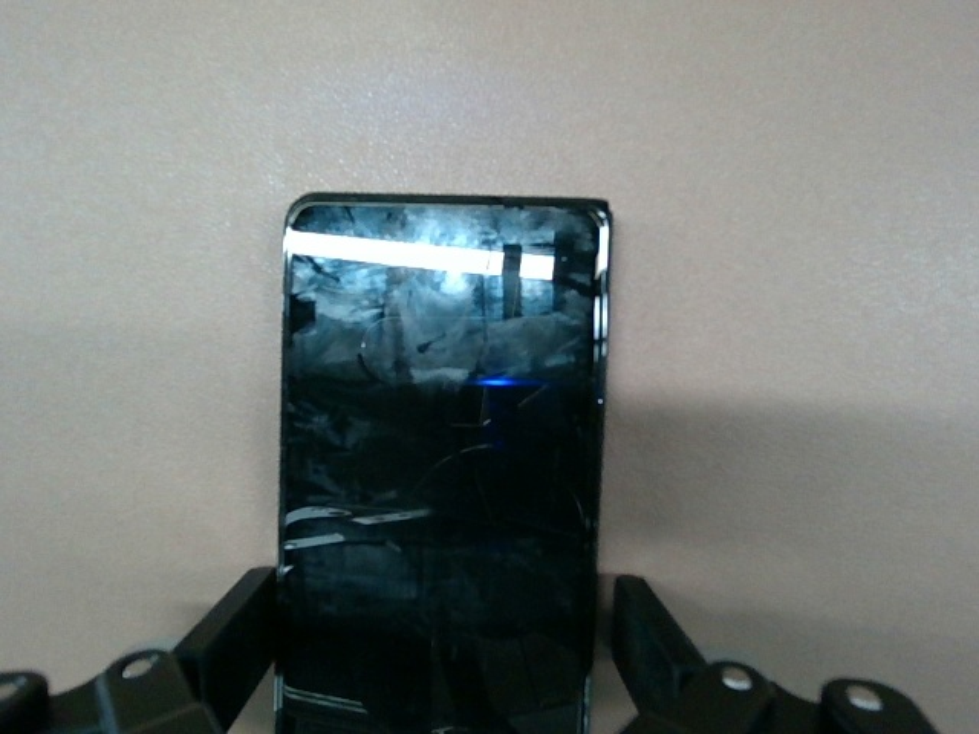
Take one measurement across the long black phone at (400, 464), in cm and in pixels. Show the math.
Physical span: about 7.1 cm
Edge pixels: (281, 462), (600, 468)
Apparent span = sqrt((600 - 281)^2 + (468 - 462)^2) = 319 px
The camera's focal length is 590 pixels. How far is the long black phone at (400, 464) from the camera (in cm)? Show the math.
Distance = focal length * physical span / apparent span = 590 * 7.1 / 319 = 13.1 cm
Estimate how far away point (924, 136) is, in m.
0.135
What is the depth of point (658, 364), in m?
0.140
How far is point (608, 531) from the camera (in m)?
0.143
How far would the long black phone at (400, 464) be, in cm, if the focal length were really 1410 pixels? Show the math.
Distance = focal length * physical span / apparent span = 1410 * 7.1 / 319 = 31.4 cm
